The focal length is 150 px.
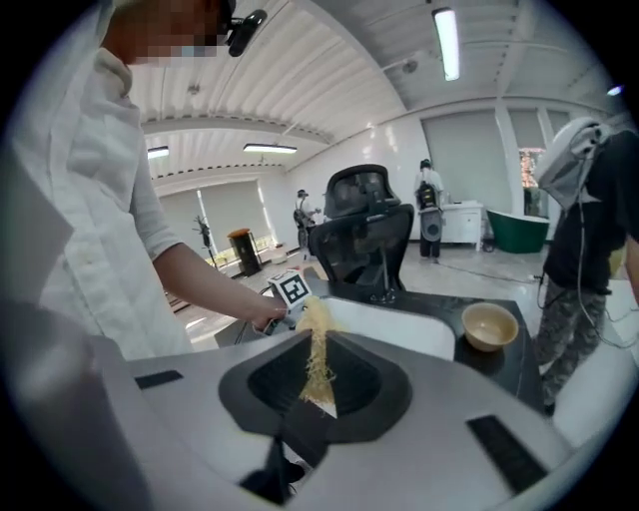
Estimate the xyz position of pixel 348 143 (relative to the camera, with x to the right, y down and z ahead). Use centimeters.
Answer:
(62.5, -264.7, 303.3)

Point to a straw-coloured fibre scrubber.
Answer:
[316,343]

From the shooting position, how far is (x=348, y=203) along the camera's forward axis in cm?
56.3

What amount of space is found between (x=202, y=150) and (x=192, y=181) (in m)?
0.980

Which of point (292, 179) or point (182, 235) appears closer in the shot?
point (182, 235)

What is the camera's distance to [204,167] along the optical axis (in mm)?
2656

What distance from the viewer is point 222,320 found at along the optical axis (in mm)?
1934

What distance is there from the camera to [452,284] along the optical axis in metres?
1.450

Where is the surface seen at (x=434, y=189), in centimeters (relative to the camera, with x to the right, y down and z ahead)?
(160.4, -95.2, 175.6)

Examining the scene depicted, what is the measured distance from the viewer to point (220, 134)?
184.5 centimetres

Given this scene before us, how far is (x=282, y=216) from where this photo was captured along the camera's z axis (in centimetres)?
434.0

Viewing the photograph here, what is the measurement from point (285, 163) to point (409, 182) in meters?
3.444

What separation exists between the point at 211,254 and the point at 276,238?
6.015 ft

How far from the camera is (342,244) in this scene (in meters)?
0.607

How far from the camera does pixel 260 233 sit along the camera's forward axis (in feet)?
13.127

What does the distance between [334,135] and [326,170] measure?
0.890 m

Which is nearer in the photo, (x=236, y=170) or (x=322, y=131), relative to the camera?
(x=322, y=131)

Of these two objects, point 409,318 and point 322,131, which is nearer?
point 409,318
